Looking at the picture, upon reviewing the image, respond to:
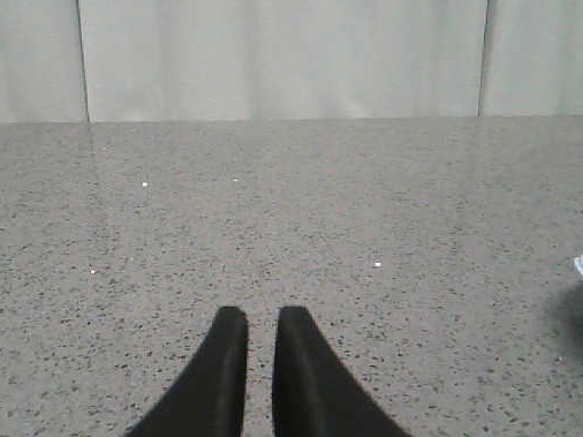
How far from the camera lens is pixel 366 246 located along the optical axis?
0.355 metres

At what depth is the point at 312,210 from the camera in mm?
401

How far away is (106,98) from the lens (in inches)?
23.20

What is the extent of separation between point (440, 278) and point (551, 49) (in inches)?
16.69

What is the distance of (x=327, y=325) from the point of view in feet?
0.919

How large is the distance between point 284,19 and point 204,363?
0.560m

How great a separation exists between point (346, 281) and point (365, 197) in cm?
12.0

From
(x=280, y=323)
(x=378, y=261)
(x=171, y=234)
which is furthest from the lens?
(x=171, y=234)

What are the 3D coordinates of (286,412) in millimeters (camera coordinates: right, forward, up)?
(-1, 95, -31)

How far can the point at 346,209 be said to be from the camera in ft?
1.325

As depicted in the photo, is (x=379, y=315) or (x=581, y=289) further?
(x=581, y=289)

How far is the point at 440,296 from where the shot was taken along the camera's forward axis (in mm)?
307

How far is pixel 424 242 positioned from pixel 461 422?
0.149 m

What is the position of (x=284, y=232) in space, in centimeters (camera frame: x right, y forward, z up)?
(-0.5, 37.0, -0.9)

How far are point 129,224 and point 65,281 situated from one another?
7.5cm

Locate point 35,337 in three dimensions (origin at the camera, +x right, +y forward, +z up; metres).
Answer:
(-0.120, 0.266, -0.055)

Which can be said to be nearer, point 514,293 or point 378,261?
point 514,293

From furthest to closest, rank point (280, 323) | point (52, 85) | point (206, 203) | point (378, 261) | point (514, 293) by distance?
point (52, 85), point (206, 203), point (378, 261), point (514, 293), point (280, 323)

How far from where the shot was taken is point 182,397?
3.13 inches

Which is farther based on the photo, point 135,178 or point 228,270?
point 135,178

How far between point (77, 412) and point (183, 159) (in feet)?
0.973

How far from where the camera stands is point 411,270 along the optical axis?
331 mm

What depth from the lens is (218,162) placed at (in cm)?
49.1
